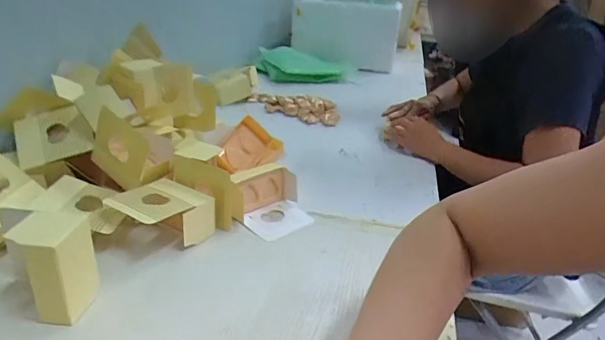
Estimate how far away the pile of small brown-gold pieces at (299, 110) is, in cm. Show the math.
Endpoints: (246, 98), (340, 117)
True size ~ 26.7 cm
Apparent size = sqrt((340 - 246)**2 + (117 - 98)**2) = 96 px
Focal length ~ 420 px
Distance from the camera = focal length * true size / apparent size = 420 * 26.7 / 96 = 116.8 cm
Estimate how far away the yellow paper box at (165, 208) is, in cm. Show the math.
Endpoints: (117, 194), (206, 239)
True size ~ 13.5 cm
Apparent size = sqrt((206 - 117)**2 + (239 - 194)**2) = 100 px
Distance from the camera = focal length * true size / apparent size = 420 * 13.5 / 100 = 56.7 cm
